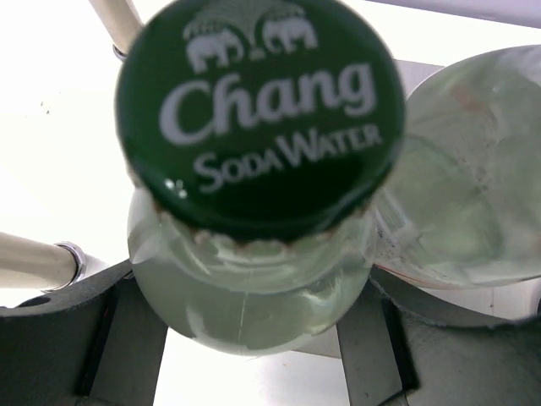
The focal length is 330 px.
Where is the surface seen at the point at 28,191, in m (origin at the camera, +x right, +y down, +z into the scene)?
(-0.198, -0.011, 0.269)

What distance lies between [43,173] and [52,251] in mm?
138

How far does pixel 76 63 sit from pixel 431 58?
0.329 metres

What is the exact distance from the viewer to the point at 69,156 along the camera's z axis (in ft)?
0.910

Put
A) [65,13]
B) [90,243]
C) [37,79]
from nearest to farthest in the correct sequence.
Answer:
[90,243] < [37,79] < [65,13]

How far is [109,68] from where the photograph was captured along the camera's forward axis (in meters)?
0.301

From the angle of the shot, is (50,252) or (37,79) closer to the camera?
(50,252)

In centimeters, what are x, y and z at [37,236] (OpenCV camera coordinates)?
(-18.3, 2.5, 25.9)

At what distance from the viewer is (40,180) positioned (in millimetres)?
272

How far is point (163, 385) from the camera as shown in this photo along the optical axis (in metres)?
0.040

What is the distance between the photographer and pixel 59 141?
11.07 inches

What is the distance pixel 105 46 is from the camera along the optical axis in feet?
1.011

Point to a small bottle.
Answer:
(246, 296)

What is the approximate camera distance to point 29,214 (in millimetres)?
264

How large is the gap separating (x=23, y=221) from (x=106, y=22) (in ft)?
0.557

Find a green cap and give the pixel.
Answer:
(258, 111)

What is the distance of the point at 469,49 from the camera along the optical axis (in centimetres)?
30.6

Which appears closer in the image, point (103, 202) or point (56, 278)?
point (56, 278)

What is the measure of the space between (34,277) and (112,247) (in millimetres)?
41
